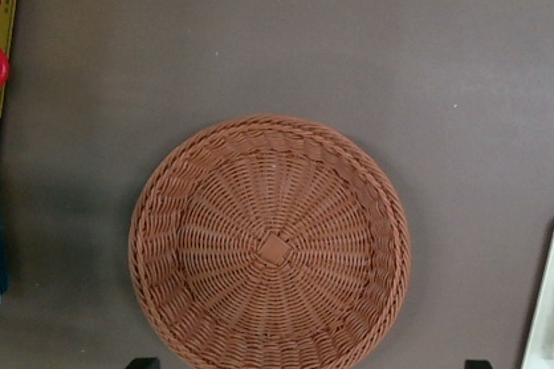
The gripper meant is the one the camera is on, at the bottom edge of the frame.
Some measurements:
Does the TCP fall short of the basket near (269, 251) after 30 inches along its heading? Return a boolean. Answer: false
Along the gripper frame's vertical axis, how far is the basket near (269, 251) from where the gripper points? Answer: down: 2.8 inches
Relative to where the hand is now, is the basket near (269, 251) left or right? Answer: left
